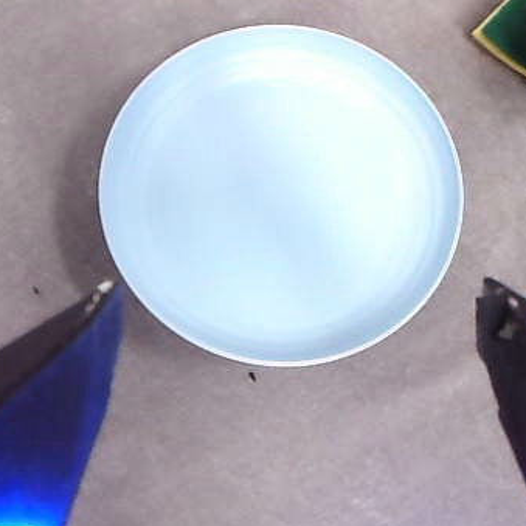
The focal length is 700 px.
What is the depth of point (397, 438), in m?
0.366
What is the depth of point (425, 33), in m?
0.467
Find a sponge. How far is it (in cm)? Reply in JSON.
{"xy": [522, 33], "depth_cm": 44.2}
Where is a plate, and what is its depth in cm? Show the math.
Location: (280, 176)
Edge pixels: (100, 195), (461, 195)
Apparent size = 461 - 100 = 361 px
Physical size ≈ 20.0 cm
Distance = focal length · physical size / apparent size = 700 · 20.0 / 361 = 38.8 cm
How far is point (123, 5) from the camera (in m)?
0.459
